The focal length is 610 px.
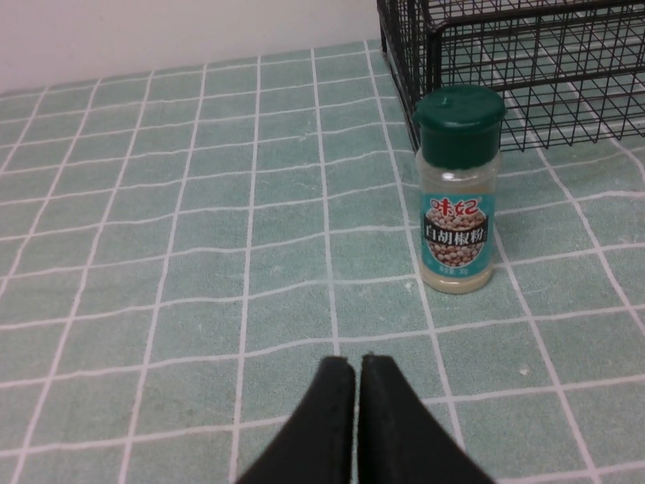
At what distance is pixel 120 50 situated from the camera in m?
0.535

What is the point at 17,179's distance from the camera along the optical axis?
0.438 m

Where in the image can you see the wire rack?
(582, 68)

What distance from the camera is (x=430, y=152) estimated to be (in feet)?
0.855

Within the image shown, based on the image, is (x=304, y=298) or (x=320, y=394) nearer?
(x=320, y=394)

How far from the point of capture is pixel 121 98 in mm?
512

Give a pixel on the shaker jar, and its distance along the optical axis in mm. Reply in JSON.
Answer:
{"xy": [455, 201], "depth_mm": 268}

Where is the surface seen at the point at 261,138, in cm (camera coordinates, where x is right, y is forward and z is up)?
(-4.4, 44.2, 7.5)

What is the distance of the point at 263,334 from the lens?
0.301 metres

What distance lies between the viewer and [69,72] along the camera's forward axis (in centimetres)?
54.4

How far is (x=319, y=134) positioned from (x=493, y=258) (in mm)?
172

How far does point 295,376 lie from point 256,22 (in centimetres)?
35.4

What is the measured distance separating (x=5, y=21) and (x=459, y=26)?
1.346 ft

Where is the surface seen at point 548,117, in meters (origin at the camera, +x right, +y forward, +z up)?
(0.157, 0.419, 0.086)

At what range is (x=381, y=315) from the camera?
0.302 meters

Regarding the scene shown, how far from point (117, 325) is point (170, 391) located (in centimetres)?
5.7

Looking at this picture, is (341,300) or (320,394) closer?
(320,394)

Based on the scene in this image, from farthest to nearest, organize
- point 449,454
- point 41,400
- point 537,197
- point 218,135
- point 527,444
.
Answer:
point 218,135 > point 537,197 > point 41,400 > point 527,444 > point 449,454

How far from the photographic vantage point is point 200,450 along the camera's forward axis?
0.257 metres
